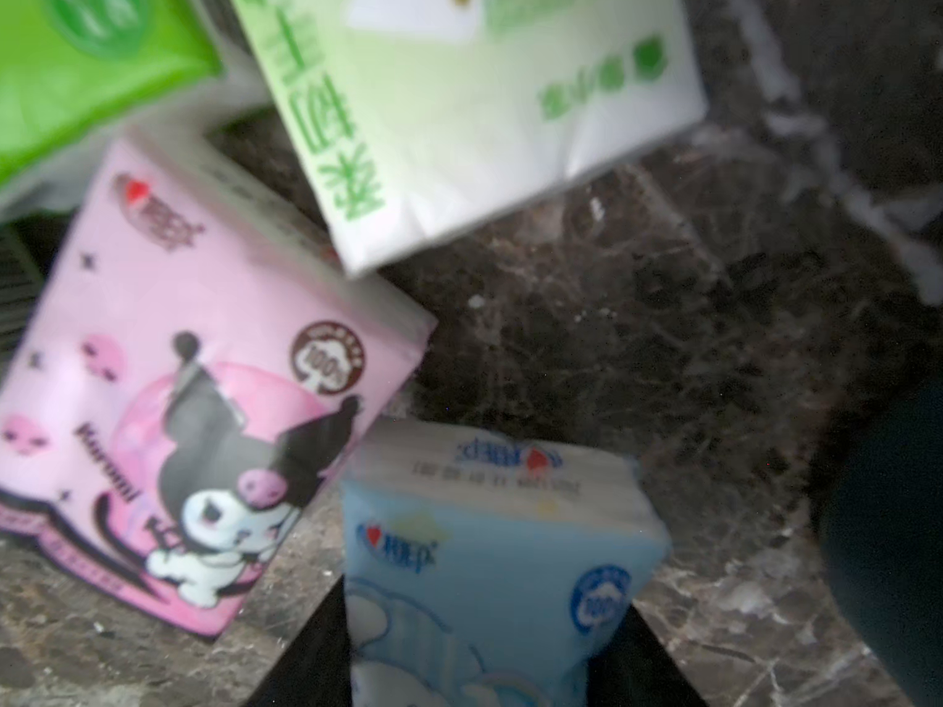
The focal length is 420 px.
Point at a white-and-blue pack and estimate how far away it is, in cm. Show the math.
Position in the image: (497, 544)
Edge pixels: (344, 563), (661, 563)
Apparent size = 661 - 344 = 317 px
Real size: about 4.7 cm
Depth = focal length * real size / apparent size = 420 * 4.7 / 317 = 6.2 cm
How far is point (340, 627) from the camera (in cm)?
7.2
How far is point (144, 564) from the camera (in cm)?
7.1
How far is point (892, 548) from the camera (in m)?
0.080
